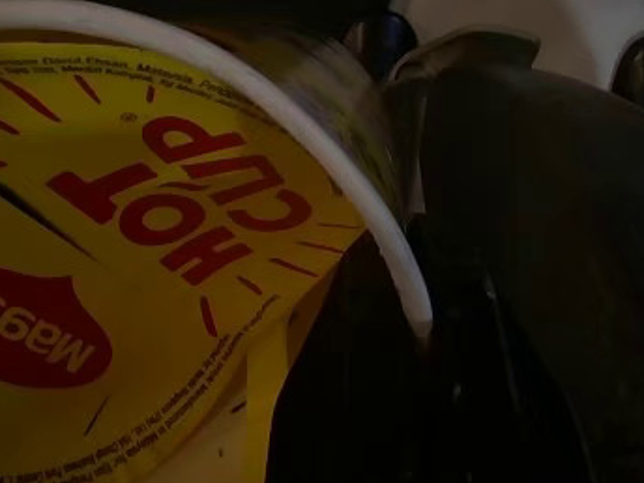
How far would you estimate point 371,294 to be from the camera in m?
0.079

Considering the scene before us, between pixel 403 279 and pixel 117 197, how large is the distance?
0.194 ft

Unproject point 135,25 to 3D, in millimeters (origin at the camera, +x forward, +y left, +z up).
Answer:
(68, 17, 20)

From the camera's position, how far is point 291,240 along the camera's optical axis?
141 millimetres

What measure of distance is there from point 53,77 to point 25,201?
0.030m

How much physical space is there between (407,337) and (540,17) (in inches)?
22.61

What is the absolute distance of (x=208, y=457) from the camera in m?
0.130

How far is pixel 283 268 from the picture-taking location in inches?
5.72

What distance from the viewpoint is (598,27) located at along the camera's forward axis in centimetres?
59.8

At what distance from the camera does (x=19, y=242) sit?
116mm

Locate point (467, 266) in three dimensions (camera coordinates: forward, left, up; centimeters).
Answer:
(8.4, -1.6, -0.3)

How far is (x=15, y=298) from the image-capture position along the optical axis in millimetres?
119

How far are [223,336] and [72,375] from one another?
27 millimetres

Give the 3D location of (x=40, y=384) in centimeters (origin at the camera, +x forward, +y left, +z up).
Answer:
(12.5, 4.5, -2.2)

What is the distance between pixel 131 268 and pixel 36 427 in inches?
1.12

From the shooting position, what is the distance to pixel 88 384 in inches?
5.11

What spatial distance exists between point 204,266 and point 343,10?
48.0cm

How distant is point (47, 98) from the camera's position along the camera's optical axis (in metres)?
0.092
